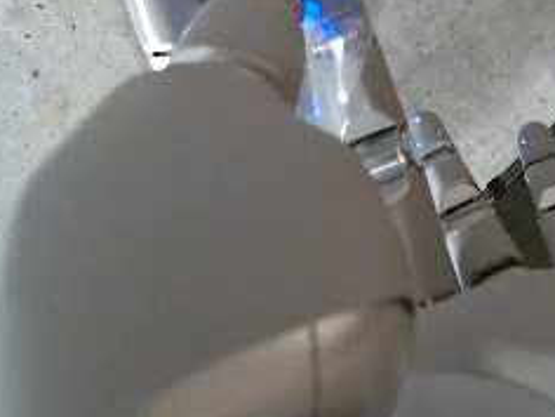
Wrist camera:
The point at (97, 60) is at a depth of 32.7 inches.
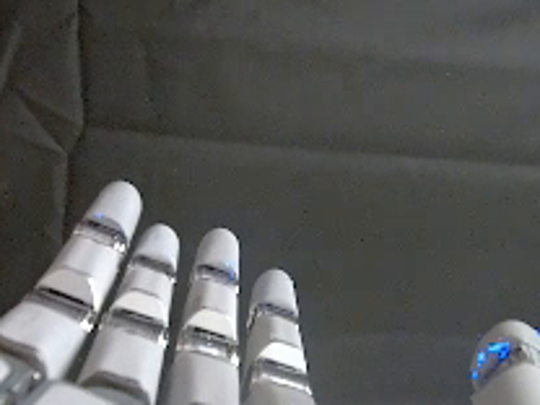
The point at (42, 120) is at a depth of 23.2 inches.
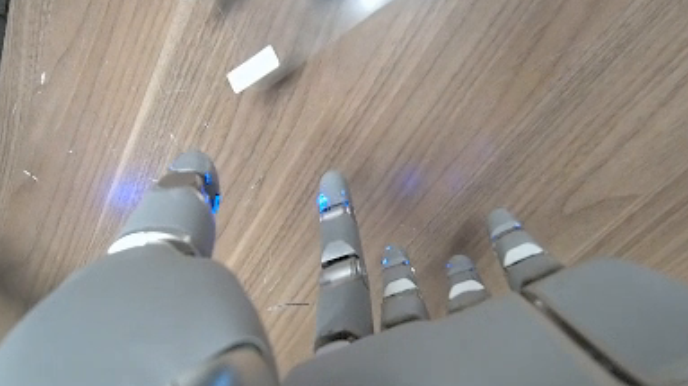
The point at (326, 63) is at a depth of 9.7 inches.
